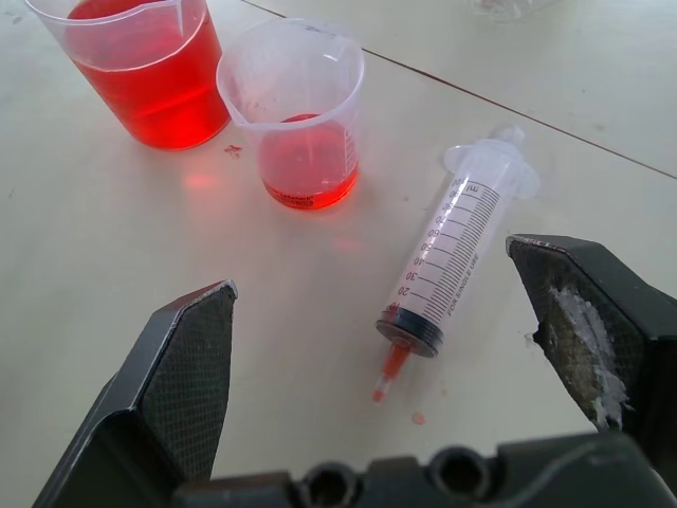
How far does the point at (x=354, y=242) lie from the point of view of this shot, in mm? Answer: Approx. 245 millimetres.
What is the distance between the camera and the point at (x=219, y=79), in mm? Answer: Approx. 196 millimetres.
Tell me: the point at (x=302, y=108) or the point at (x=400, y=327), which is nearer the camera? Answer: The point at (x=400, y=327).
What's the z-distance of the point at (x=522, y=256) from the camera, in mm? Answer: Approx. 94 millimetres.
camera to the point at (x=399, y=419) distance pls
(Unit: mm) Answer: Approx. 203 millimetres.
Depth of the point at (x=143, y=243) from the viewer, in mm? Answer: Approx. 247 millimetres.
Based on this photo, what's the distance between the point at (x=219, y=79) and the point at (x=302, y=108), in mm? Answer: Approx. 56 millimetres.
